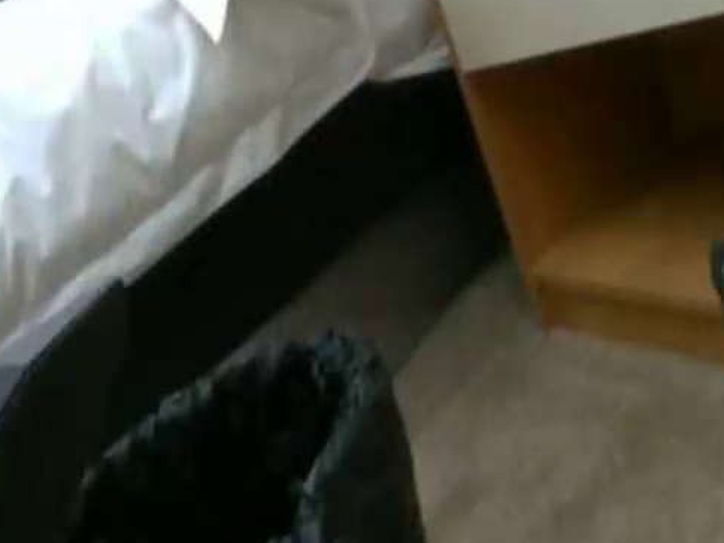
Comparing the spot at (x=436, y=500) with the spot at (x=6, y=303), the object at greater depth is the spot at (x=436, y=500).
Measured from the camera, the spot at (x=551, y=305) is 921 mm away.
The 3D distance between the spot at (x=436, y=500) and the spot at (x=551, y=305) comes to 248 mm.
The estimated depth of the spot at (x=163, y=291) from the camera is 791 mm.
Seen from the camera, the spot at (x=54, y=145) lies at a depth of 688 mm.
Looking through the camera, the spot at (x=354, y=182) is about 914 mm away.
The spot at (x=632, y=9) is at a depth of 611 mm.
